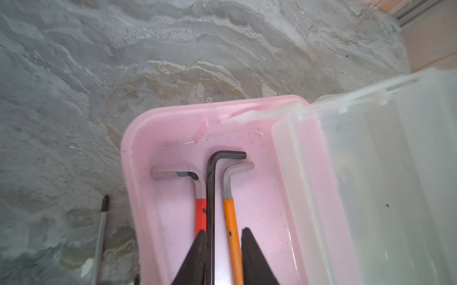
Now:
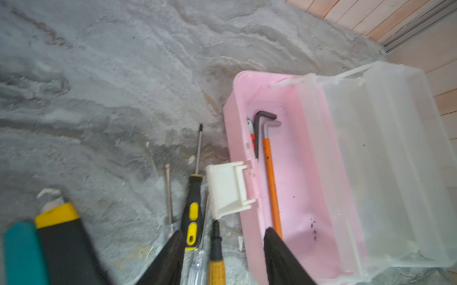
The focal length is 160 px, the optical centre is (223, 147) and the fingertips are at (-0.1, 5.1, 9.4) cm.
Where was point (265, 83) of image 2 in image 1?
[211, 119]
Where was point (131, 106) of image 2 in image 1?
out of view
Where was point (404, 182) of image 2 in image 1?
out of view
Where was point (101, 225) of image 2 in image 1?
out of view
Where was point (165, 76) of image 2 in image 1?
[28, 114]
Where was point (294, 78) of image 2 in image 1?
[262, 110]
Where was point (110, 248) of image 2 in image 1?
out of view
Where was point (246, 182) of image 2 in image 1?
out of view
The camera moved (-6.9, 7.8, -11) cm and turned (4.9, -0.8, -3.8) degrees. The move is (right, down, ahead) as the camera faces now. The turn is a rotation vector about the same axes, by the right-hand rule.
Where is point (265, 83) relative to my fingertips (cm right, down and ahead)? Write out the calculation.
Same point in image 1: (211, 119)
Lens distortion: small
Corrected for the turn = (211, 119) rotated by (-4.9, 0.8, 3.8) degrees = (215, 132)
Shift in x = 215 - 265 = -50 px
Pixels from centre = 215 - 223 = -8 px
Depth = (focal length · move right - pixels from centre · move ahead) / shift = (160 · (-6.9) - (-8) · (-11)) / (-50) = (-1104 - 88) / (-50) = -1192 / (-50) = 23.8 cm
Right of the camera ≈ 6.3 cm
Down from the camera ≈ -8.8 cm
Offset = (right, down, depth) - fingertips = (6.3, -8.8, 23.8) - (-0.1, 5.1, 9.4) = (6.4, -13.9, 14.4) cm
Would closing now pinch that exact spot? no
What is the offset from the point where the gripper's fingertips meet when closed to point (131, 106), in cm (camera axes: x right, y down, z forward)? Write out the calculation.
Same point in image 1: out of view, so can't triangulate
Depth by eye ≈ 22.0 cm
Right of the camera ≈ -12.7 cm
Down from the camera ≈ -5.2 cm
Offset = (right, down, depth) - fingertips = (-12.7, -5.2, 22.0) - (-0.1, 5.1, 9.4) = (-12.6, -10.3, 12.6) cm
Would closing now pinch that exact spot? no
